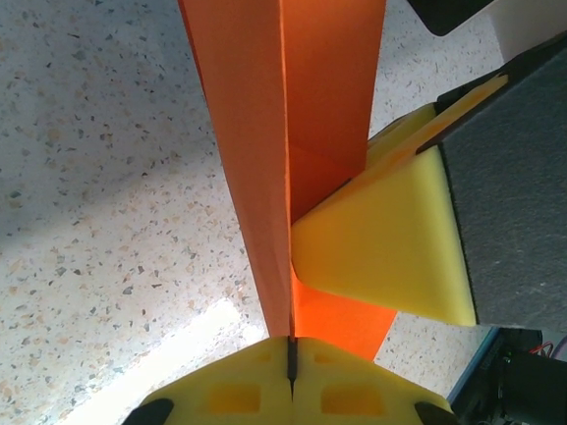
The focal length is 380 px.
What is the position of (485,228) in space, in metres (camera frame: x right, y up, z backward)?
(0.036, -0.003, -0.066)

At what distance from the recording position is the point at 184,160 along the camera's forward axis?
175mm

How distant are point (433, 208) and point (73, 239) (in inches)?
5.29

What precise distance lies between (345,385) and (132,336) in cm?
12.1

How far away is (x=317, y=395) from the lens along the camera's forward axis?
6.4 centimetres

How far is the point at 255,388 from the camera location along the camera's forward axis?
6.8cm

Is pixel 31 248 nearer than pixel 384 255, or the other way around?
pixel 384 255

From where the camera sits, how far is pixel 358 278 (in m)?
0.08

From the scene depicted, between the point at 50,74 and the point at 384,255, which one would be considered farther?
the point at 50,74

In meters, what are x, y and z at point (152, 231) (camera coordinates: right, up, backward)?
(-0.057, -0.008, -0.166)

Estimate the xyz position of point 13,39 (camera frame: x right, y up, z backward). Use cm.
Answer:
(-9.6, 6.1, -13.6)

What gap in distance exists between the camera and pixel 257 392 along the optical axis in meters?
0.07

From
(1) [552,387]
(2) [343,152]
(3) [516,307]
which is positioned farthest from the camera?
(1) [552,387]

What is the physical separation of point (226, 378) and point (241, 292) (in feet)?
0.41

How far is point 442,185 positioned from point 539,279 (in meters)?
0.02

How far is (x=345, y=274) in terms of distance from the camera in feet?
0.28

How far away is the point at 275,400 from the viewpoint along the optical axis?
0.06m

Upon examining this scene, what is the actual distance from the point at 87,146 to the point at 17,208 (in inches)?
1.33

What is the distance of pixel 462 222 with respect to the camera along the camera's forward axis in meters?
0.07

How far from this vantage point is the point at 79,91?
14.9 cm

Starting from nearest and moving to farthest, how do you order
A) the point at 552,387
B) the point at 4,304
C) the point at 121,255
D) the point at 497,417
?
the point at 4,304 → the point at 121,255 → the point at 552,387 → the point at 497,417

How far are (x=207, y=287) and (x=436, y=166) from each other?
13.9 centimetres

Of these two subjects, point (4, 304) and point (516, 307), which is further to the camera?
point (4, 304)
